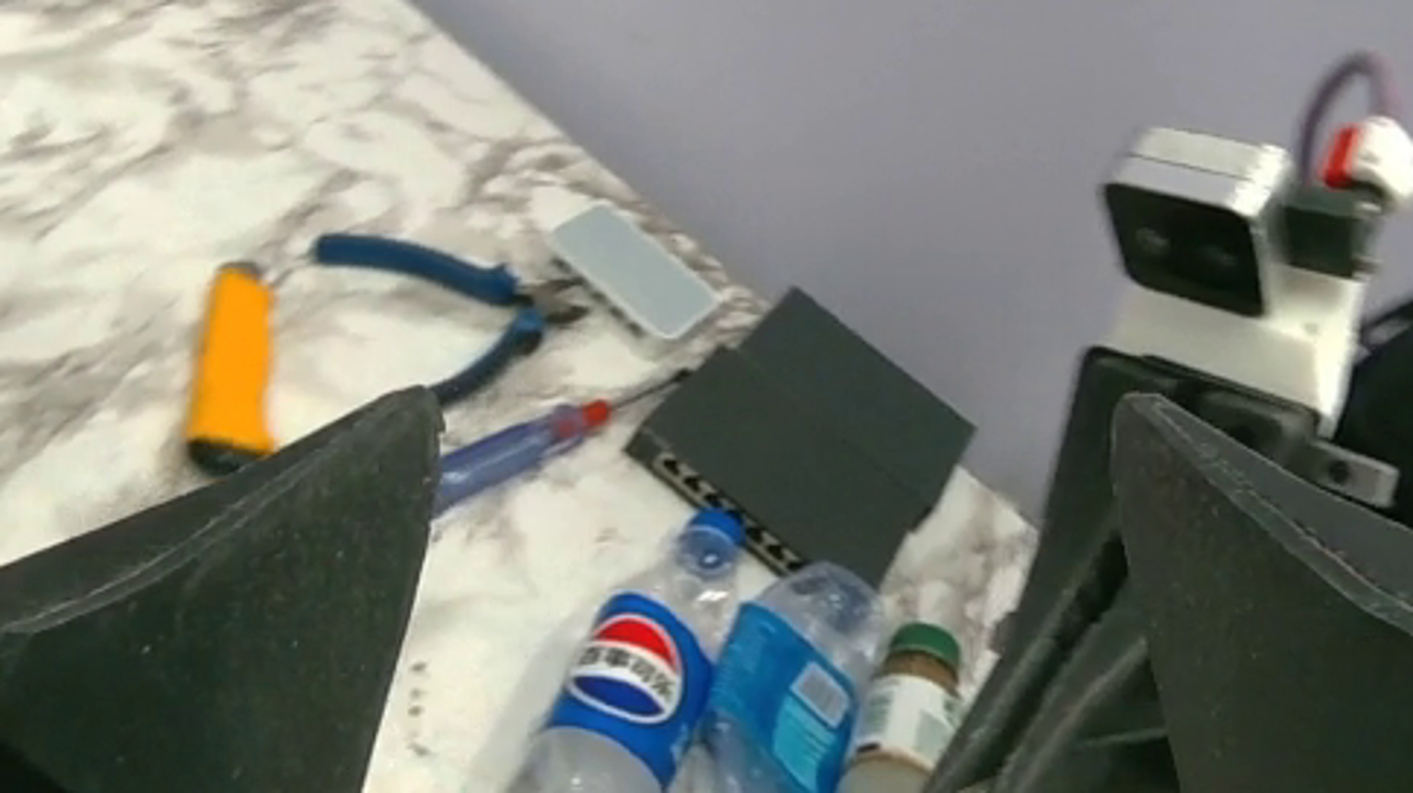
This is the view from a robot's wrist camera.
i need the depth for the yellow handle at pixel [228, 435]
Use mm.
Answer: I'd estimate 485 mm.
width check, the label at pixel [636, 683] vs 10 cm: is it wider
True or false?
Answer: False
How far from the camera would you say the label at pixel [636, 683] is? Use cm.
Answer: It's about 47.1 cm away.
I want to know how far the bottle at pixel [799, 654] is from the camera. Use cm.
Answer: I'd say 54.1 cm.
